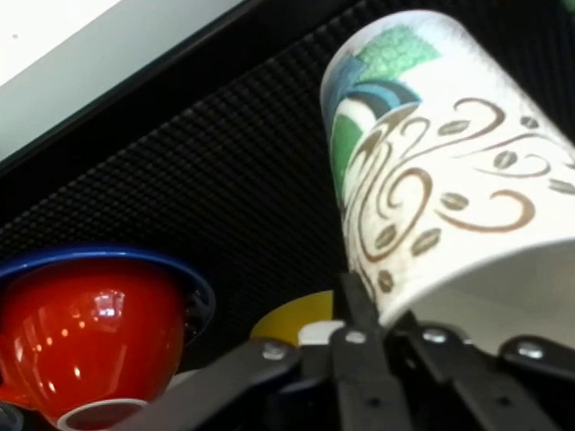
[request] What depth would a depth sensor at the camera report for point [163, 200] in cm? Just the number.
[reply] 26.0
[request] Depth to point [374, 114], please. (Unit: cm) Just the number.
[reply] 18.3
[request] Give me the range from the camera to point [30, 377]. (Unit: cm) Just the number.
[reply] 26.1
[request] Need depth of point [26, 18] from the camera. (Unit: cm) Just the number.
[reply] 85.7
